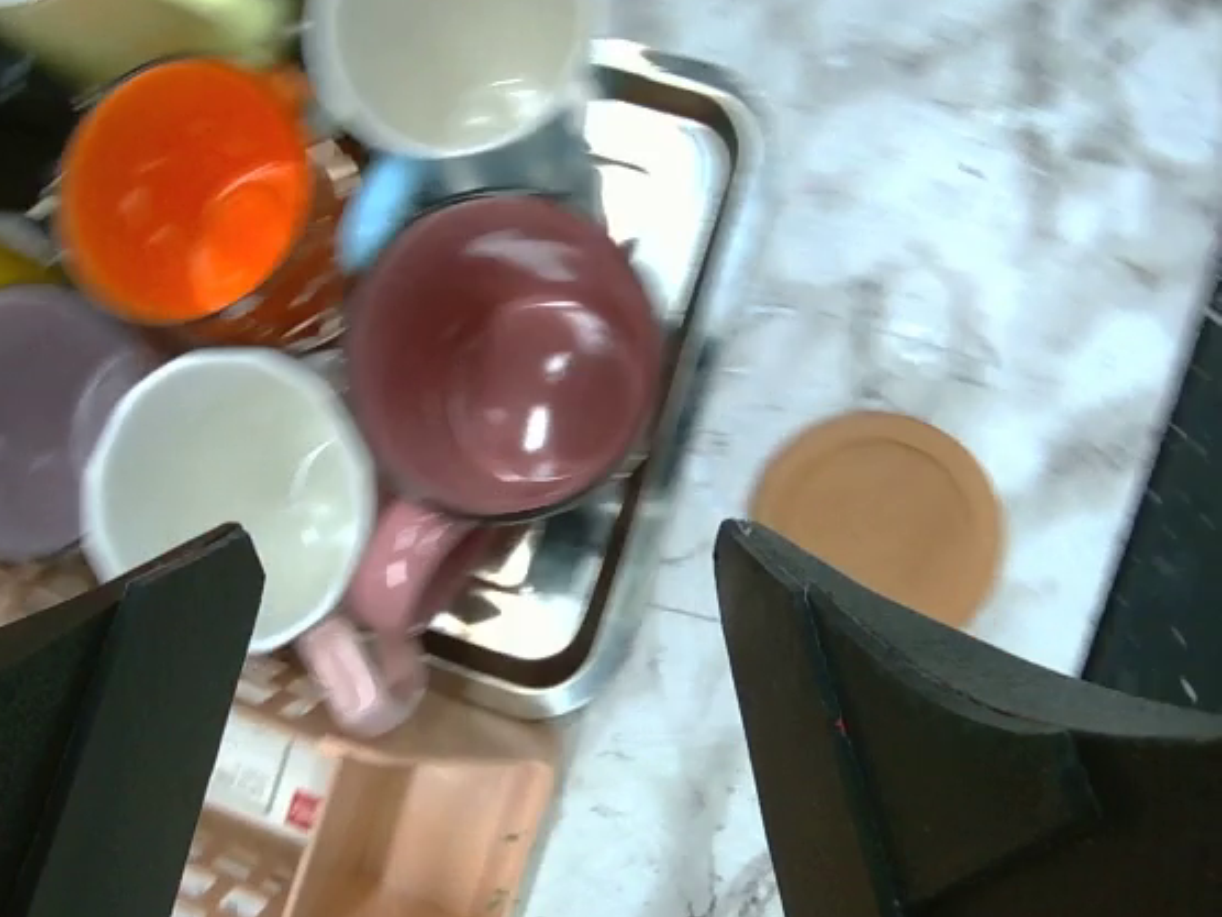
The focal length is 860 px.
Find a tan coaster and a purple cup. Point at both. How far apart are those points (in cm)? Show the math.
Tan coaster: pixel (882, 495), depth ≈ 31.6 cm
Purple cup: pixel (18, 381), depth ≈ 31.4 cm
Difference across the image ≈ 32.0 cm
Depth difference = 31.6 - 31.4 = 0.2 cm
Distance = √(difference across the image² + depth difference²) = √(32.0² + 0.2²) = 32.0 cm
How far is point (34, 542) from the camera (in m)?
0.282
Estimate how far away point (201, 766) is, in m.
0.123
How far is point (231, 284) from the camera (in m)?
0.347
